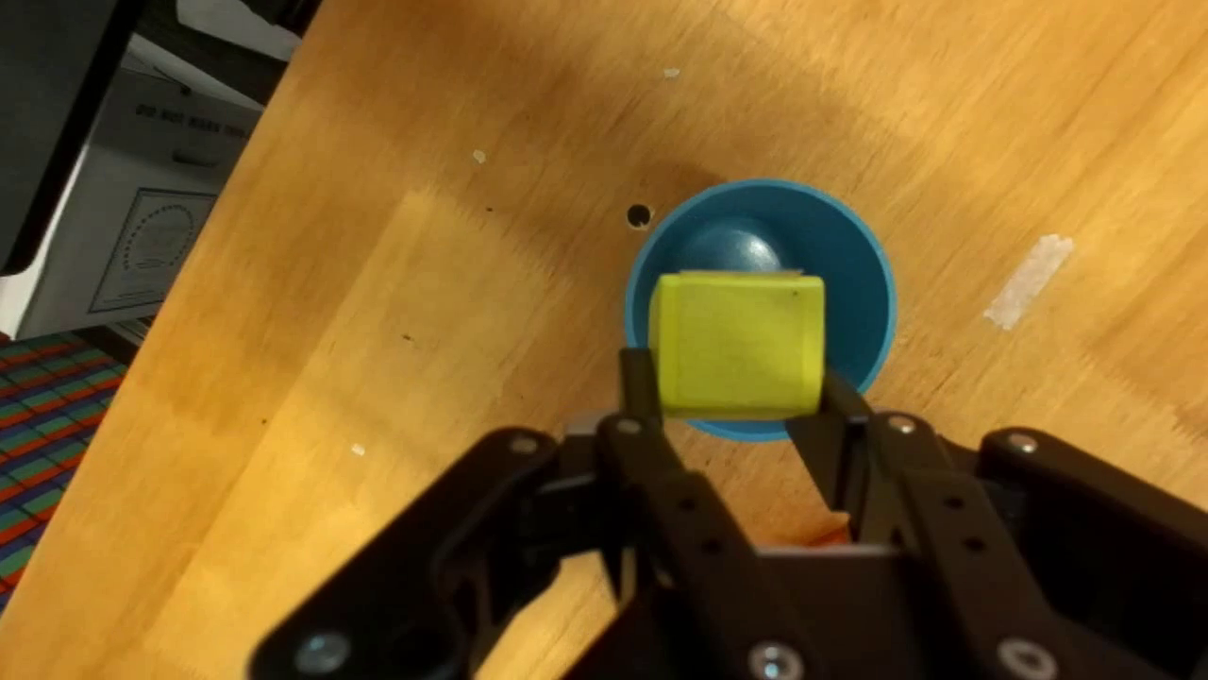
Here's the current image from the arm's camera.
the block real width: 4 cm
depth reading for the block: 15 cm
